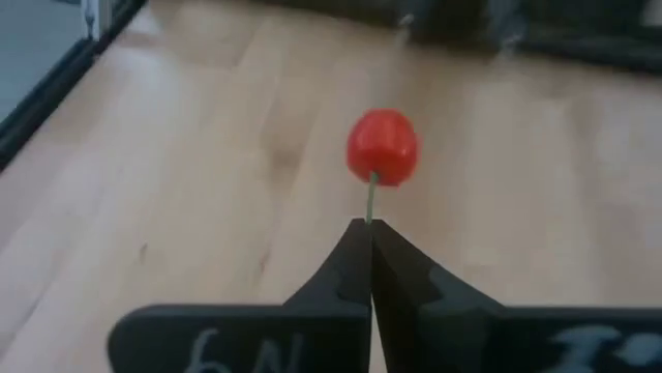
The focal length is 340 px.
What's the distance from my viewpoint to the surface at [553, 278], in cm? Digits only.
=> 24.4
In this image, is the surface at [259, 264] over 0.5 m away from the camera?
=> no
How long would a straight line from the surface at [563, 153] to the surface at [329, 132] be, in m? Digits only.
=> 0.210
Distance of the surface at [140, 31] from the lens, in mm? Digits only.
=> 351
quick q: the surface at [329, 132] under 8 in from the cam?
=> no
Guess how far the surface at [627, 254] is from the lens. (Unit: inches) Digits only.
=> 10.1
